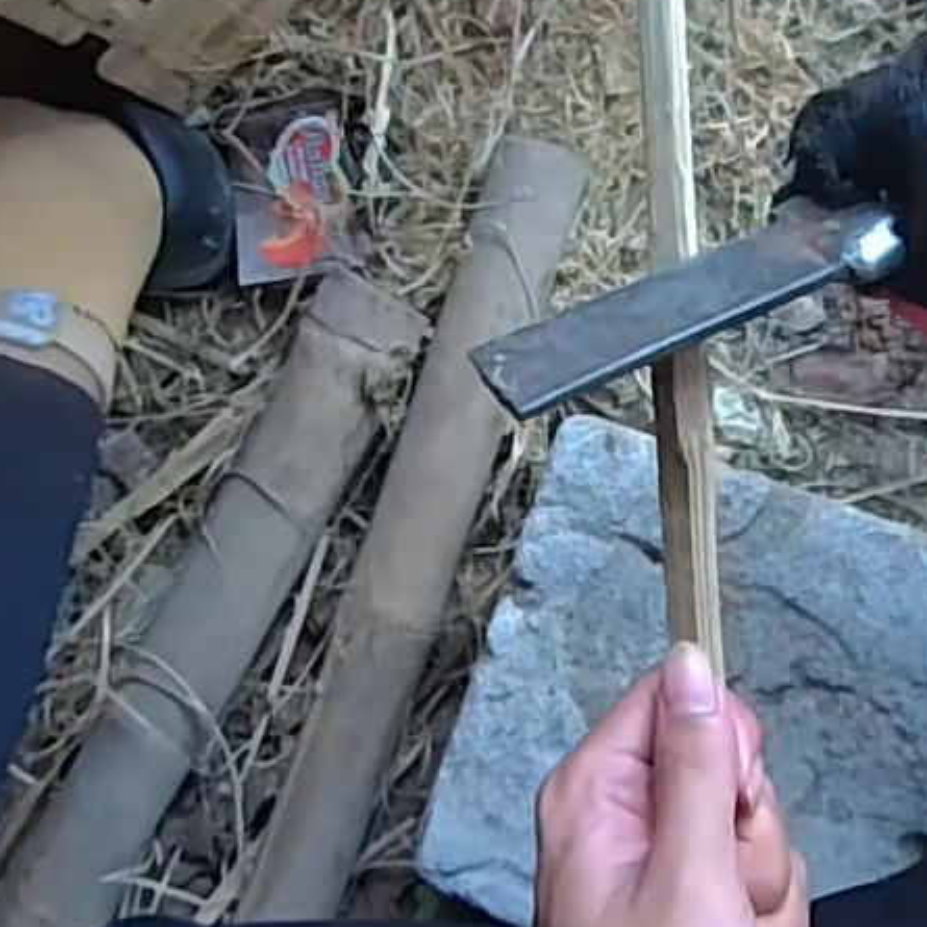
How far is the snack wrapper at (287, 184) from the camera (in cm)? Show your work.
Edge pixels: (297, 102), (297, 281)
Actual span ≈ 9.0 cm
Apparent span = 281 - 102 = 179 px
Focal length ≈ 1180 px
Depth = focal length × actual span / apparent span = 1180 × 9.0 / 179 = 59.3 cm
